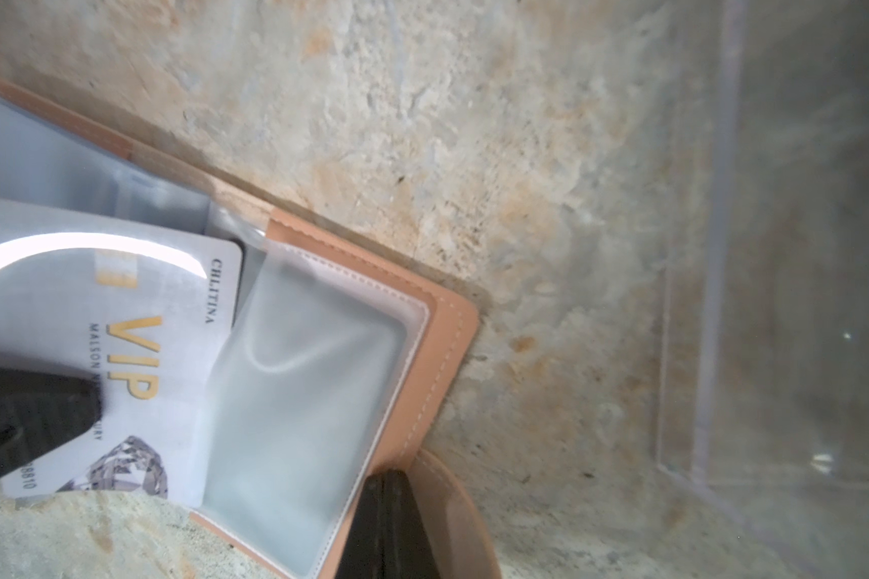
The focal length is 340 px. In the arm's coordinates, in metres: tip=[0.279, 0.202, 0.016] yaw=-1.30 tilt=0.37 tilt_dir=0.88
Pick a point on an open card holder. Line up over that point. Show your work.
Open card holder: pixel (441, 351)
Where the gripper would land: (394, 472)
Error right in the image ≈ 0.012 m
Error up in the image ≈ 0.037 m
Image right, in the arm's axes = (cos(yaw), sin(yaw)) = (cos(-1.30), sin(-1.30)) = (0.267, -0.964)
Image up, in the arm's axes = (-sin(yaw), cos(yaw)) = (0.964, 0.267)
Move = error right * image right + error up * image up = 0.012 * (0.267, -0.964) + 0.037 * (0.964, 0.267) = (0.039, -0.002) m
New position = tip + move = (0.279, 0.202) + (0.039, -0.002) = (0.318, 0.200) m
Length of the move = sqrt(0.039^2 + (-0.002)^2) = 0.039 m
Lined up to begin with (within 0.02 m)? 0.039 >= 0.02, so no
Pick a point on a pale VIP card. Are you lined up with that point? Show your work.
Pale VIP card: pixel (89, 308)
Where the gripper would land: (394, 472)
Error right in the image ≈ -0.078 m
Error up in the image ≈ 0.047 m
Image right, in the arm's axes = (cos(yaw), sin(yaw)) = (cos(-1.30), sin(-1.30)) = (0.267, -0.964)
Image up, in the arm's axes = (-sin(yaw), cos(yaw)) = (0.964, 0.267)
Move = error right * image right + error up * image up = -0.078 * (0.267, -0.964) + 0.047 * (0.964, 0.267) = (0.024, 0.088) m
New position = tip + move = (0.279, 0.202) + (0.024, 0.088) = (0.303, 0.290) m
Length of the move = sqrt(0.024^2 + 0.088^2) = 0.091 m
Lined up (within 0.02 m)? 0.091 >= 0.02, so no
